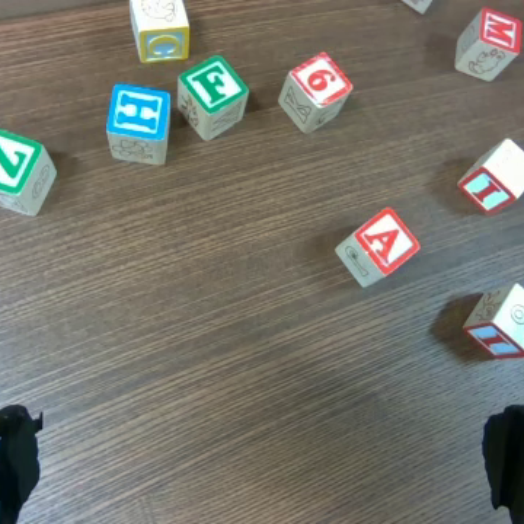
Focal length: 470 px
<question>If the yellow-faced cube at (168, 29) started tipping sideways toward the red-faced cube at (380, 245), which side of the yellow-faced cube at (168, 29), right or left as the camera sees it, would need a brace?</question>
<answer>right</answer>
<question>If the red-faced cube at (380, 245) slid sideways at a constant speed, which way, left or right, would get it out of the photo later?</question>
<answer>left</answer>
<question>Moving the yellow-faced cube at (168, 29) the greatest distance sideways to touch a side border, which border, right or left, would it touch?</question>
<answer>right</answer>
